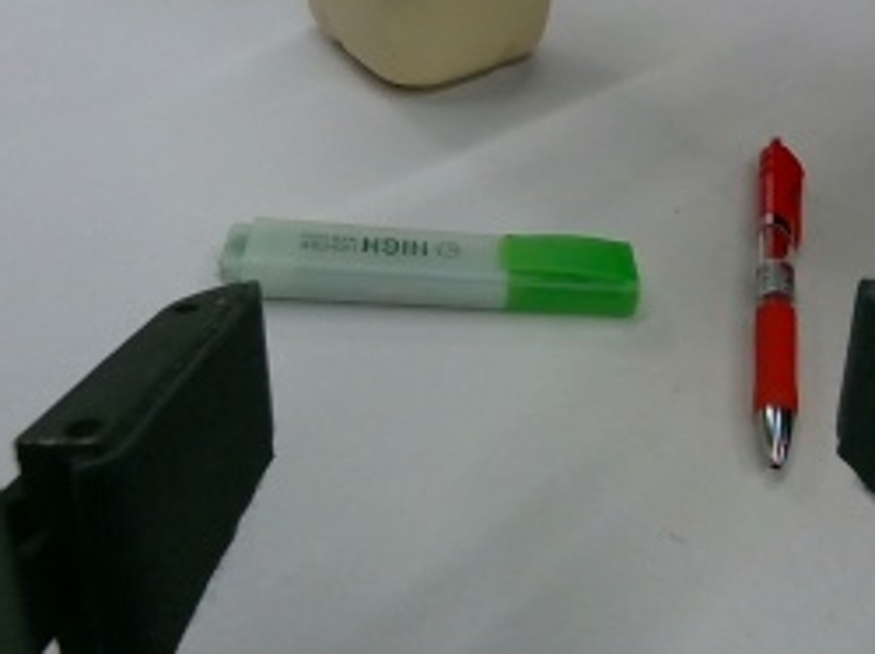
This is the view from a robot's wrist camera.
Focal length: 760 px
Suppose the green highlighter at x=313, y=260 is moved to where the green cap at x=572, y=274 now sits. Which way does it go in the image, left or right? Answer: Right.
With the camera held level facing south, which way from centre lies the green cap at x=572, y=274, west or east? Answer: West.
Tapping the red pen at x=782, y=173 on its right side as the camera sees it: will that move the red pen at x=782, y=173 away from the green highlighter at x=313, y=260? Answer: No.
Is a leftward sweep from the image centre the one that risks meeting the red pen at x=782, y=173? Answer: No.
